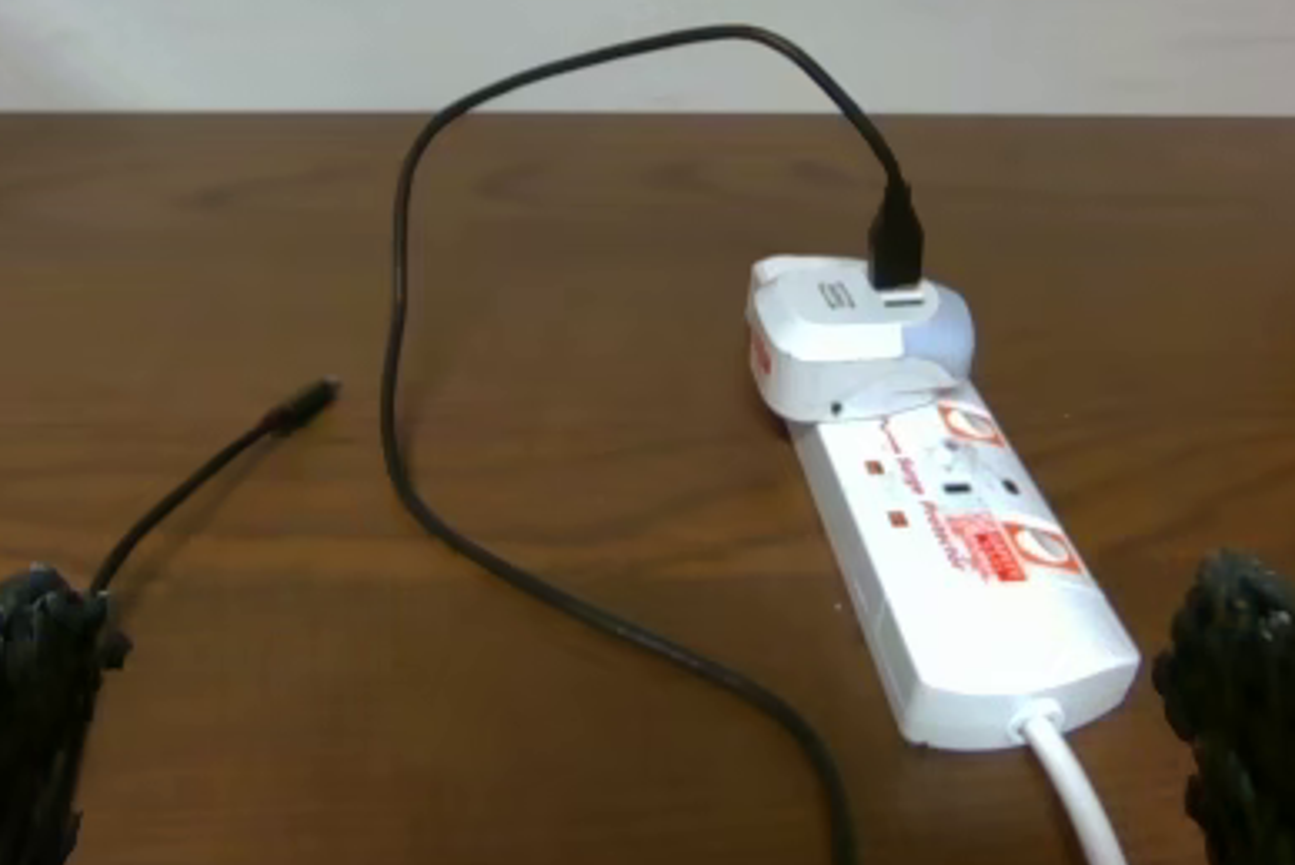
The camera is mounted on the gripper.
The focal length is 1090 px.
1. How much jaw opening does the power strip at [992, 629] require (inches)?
approx. 2.4 inches
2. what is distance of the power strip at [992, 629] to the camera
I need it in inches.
approx. 10.8 inches
